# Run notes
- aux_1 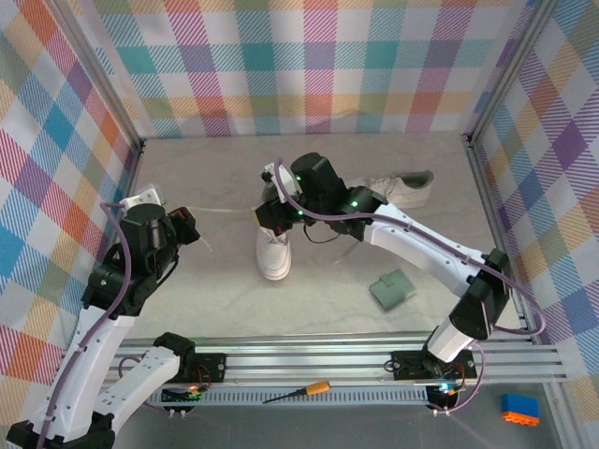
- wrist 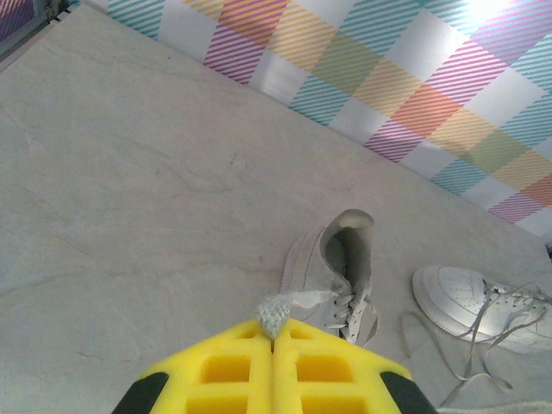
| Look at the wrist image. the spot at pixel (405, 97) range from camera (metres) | 0.598 |
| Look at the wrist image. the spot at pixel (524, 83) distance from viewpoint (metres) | 0.546 |
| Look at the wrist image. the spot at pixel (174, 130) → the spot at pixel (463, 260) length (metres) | 0.576 |
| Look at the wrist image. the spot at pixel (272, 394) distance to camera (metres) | 0.059 |
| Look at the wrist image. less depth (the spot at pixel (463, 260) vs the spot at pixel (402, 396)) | spot at pixel (402, 396) |
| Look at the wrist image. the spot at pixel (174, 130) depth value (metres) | 0.499 |
